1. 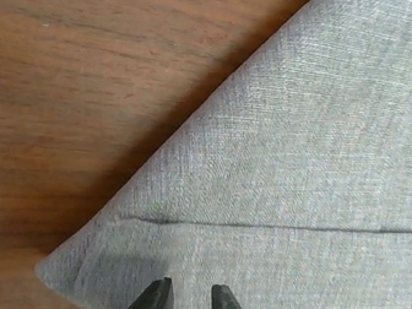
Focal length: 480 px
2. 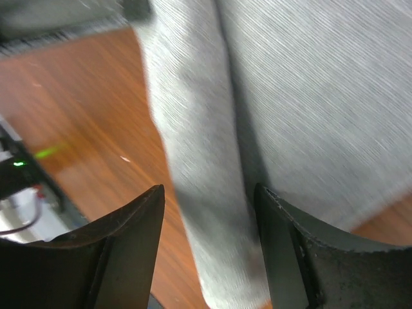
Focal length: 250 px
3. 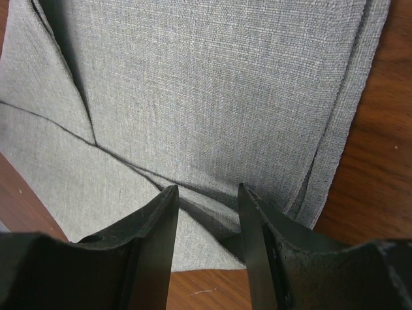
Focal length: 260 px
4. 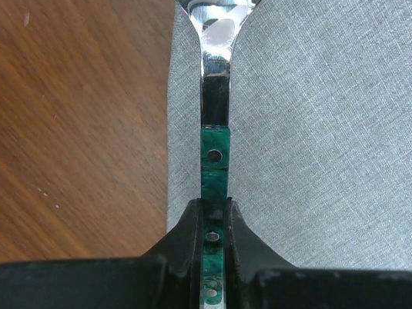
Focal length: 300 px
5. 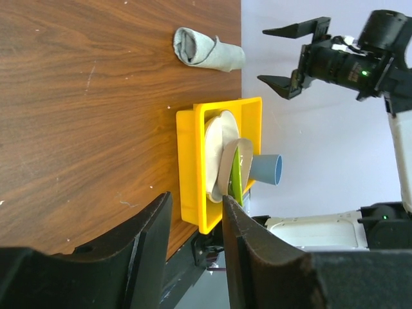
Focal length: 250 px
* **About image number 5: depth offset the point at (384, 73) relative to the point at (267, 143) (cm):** -41.9
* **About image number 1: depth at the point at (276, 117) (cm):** 18.1
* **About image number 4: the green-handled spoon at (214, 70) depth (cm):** 11.9
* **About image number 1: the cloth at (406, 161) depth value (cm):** 22.3
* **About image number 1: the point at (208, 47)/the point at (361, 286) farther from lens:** point at (361, 286)
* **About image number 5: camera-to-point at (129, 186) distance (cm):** 37.2
